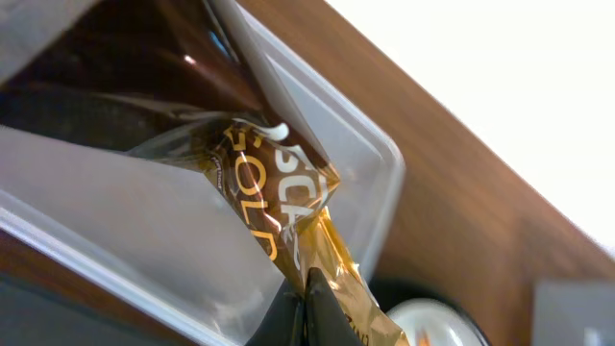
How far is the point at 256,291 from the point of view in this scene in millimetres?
269

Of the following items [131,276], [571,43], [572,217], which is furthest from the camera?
[572,217]

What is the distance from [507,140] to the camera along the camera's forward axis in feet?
1.561

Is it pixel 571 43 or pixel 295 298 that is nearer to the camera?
pixel 295 298

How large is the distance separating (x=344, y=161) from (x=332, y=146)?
0.020m

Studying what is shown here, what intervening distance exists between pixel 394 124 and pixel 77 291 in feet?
1.228

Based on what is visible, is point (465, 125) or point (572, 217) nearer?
point (465, 125)

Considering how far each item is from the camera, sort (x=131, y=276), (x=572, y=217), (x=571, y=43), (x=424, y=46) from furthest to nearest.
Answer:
(x=572, y=217), (x=424, y=46), (x=571, y=43), (x=131, y=276)

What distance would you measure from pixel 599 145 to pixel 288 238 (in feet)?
1.716

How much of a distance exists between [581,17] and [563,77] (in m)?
0.072

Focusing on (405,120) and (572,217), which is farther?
(572,217)

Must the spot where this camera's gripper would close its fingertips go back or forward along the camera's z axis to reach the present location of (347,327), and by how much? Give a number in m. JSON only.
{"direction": "back", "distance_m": 0.034}

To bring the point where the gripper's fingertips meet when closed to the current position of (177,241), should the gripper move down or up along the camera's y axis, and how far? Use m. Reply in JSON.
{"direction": "down", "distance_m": 0.021}

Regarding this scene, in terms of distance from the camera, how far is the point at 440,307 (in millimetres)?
333

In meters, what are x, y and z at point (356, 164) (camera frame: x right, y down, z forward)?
(0.044, -0.008, 0.286)

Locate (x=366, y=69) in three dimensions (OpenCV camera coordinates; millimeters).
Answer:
(79, -142, 425)

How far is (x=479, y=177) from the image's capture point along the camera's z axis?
1.544 ft

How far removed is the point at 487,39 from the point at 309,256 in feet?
1.325

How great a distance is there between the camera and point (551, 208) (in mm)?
537

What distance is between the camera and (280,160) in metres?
0.084

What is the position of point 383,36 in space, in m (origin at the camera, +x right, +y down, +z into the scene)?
(0.104, -0.190, 0.429)

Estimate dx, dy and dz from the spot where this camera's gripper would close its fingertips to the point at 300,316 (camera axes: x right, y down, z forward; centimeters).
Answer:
(-0.1, -0.2, -2.6)

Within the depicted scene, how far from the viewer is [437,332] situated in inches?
13.30

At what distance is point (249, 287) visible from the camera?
0.267 meters

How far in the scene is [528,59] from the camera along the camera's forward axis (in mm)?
373

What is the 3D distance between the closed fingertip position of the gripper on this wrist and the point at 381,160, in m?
0.183
